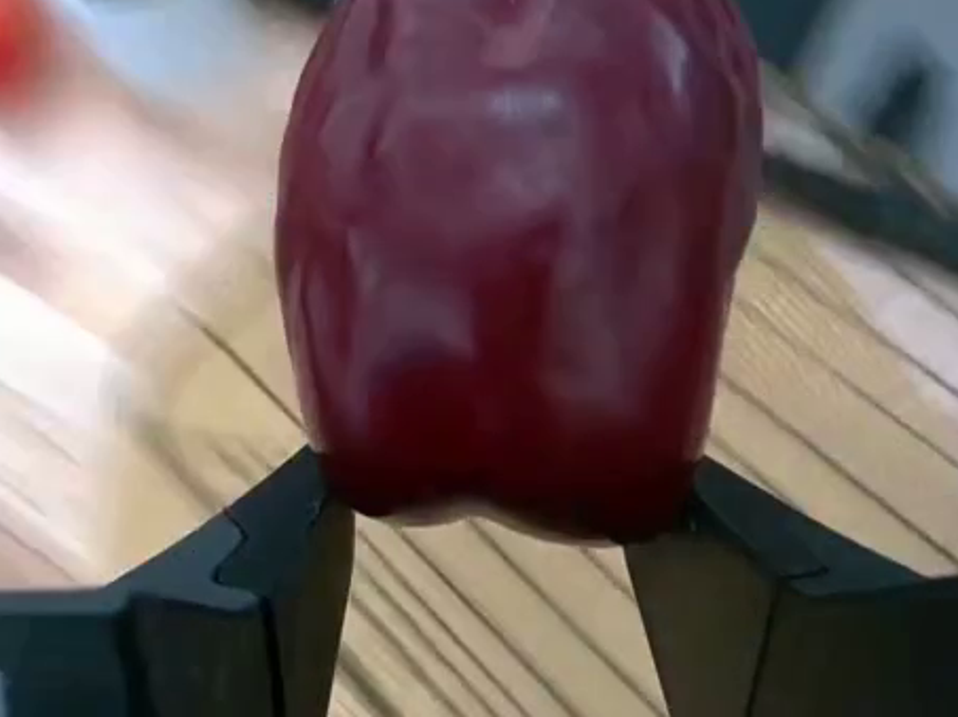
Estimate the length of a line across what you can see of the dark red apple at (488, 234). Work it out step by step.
Physical span ≈ 5.8 cm
Edges: (278, 215), (739, 257)
Span in pixels = √((739 - 278)² + (257 - 215)²) = 463 px
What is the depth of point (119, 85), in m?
0.413
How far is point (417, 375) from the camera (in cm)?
7.7
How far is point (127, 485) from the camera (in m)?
0.324
